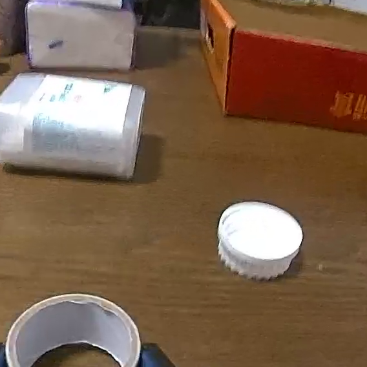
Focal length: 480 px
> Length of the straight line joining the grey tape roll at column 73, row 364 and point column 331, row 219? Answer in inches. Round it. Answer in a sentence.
My estimate is 7 inches.
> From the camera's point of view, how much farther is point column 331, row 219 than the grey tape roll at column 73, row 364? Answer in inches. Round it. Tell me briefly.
About 5 inches further away.
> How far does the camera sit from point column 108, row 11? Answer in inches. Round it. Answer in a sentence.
Point column 108, row 11 sits about 16 inches away.
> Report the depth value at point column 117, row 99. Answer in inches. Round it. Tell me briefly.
Maybe 11 inches.
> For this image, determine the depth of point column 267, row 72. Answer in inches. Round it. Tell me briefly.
Depth: 14 inches.
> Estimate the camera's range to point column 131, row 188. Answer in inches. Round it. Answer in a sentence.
Its depth is about 11 inches.
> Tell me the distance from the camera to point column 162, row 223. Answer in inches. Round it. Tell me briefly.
10 inches or so.
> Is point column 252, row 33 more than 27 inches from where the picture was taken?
No.
